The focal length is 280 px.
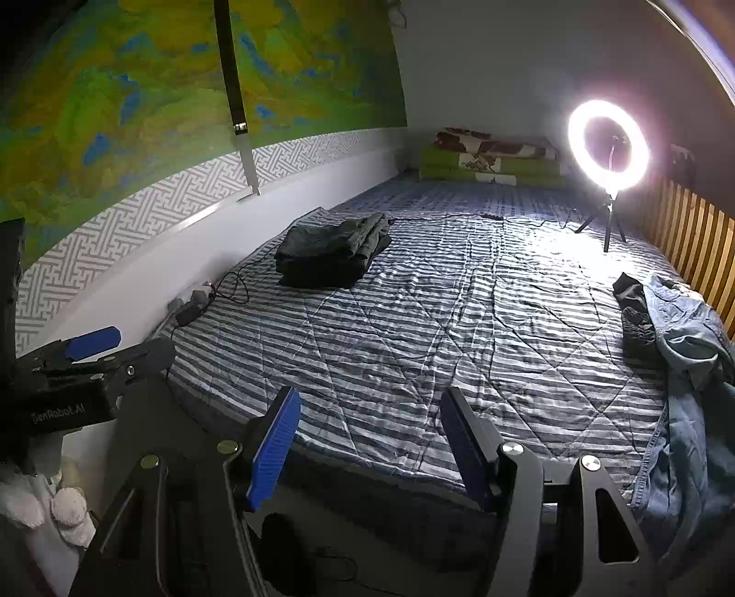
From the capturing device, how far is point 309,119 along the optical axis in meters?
0.92

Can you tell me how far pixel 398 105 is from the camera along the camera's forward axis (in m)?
1.51

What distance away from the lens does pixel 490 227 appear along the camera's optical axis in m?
0.78

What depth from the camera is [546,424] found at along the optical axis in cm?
28.7

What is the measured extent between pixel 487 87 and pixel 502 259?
1.56 meters

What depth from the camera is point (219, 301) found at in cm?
69.5

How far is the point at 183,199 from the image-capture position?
619 mm

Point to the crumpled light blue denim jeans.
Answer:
(689, 349)

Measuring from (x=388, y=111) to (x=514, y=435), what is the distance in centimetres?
180.5

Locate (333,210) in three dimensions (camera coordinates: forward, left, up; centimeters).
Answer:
(122.1, 15.4, 47.6)

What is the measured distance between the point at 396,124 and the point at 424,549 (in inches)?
78.63

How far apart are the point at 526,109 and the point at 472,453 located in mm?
2040

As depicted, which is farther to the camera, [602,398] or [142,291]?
[142,291]

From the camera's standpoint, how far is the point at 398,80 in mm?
1435

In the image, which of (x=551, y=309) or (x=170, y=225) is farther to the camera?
(x=170, y=225)

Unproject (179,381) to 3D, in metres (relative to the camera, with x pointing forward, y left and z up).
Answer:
(0.465, 0.373, -0.130)

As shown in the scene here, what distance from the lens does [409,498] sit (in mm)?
257

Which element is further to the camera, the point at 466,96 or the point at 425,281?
the point at 466,96
